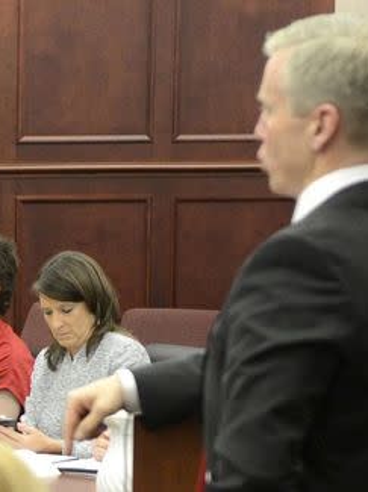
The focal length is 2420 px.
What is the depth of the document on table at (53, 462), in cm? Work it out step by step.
Edge pixels: (17, 455), (98, 465)
Physical span ≈ 18.1 cm
Span in pixels = √((98 - 17)² + (465 - 455)²) = 82 px
Distance from the camera = focal length × physical span / span in pixels = 2420 × 18.1 / 82 = 534.2 cm
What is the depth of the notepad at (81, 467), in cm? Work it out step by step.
Edge pixels: (57, 464), (99, 467)
Physical span ≈ 9.2 cm
Span in pixels = √((99 - 57)² + (467 - 464)²) = 42 px
Distance from the camera = focal length × physical span / span in pixels = 2420 × 9.2 / 42 = 530.1 cm
